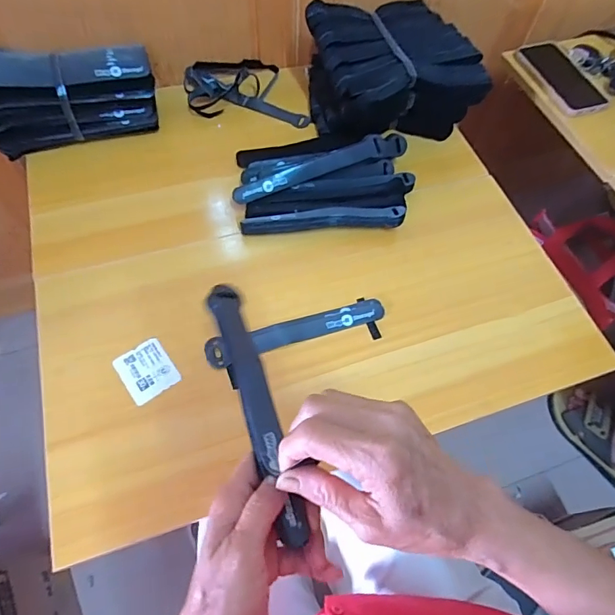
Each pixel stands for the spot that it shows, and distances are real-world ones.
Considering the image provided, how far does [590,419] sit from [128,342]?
933 mm

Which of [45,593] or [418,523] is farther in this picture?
[45,593]

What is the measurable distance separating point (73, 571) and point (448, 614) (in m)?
0.73

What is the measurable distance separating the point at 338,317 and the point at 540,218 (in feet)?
1.89

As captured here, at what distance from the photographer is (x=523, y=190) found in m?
1.11

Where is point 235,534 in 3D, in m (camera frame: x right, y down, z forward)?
(-0.039, 0.123, 0.242)

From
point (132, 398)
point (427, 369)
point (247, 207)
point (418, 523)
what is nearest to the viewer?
point (418, 523)

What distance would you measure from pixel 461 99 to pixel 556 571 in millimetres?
556

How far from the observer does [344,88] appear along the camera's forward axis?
566 millimetres

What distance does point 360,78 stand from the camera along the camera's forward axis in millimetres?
560

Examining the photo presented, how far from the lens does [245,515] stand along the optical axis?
25.2 cm

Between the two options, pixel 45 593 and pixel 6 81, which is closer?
pixel 6 81

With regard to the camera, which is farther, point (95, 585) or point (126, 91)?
point (95, 585)

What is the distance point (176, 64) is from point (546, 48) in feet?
2.05

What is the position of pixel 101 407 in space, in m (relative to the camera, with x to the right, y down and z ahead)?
(-0.201, 0.098, 0.440)

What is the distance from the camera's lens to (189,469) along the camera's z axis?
1.423 ft

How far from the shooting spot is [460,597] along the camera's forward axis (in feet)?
1.43

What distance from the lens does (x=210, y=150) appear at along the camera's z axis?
64.0cm

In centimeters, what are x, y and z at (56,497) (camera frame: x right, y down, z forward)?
(-22.3, 16.9, 40.0)

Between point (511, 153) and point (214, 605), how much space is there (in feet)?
3.72

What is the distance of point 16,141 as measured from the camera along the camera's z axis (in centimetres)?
58.1

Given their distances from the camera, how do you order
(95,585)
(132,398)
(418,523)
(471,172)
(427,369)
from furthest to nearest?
(95,585) > (471,172) > (427,369) > (132,398) > (418,523)

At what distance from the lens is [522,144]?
1043 millimetres
